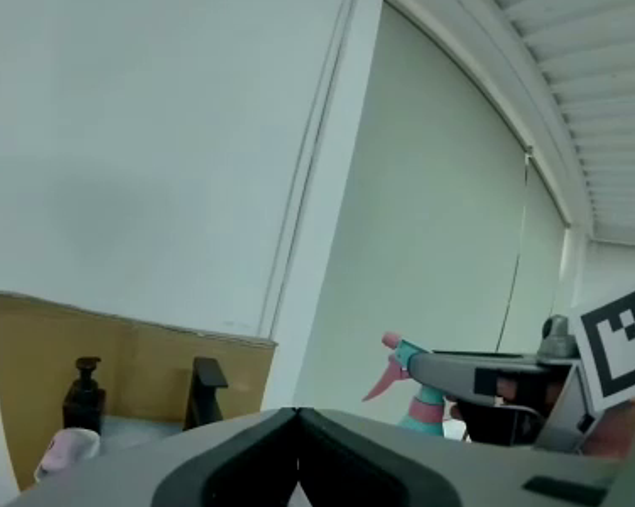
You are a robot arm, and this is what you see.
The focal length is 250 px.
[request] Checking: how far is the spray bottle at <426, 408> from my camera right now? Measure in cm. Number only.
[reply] 19.0
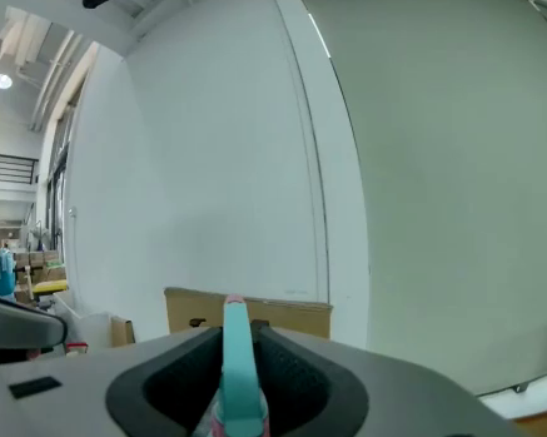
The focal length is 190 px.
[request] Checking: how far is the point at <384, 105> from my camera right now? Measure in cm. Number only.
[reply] 56.2
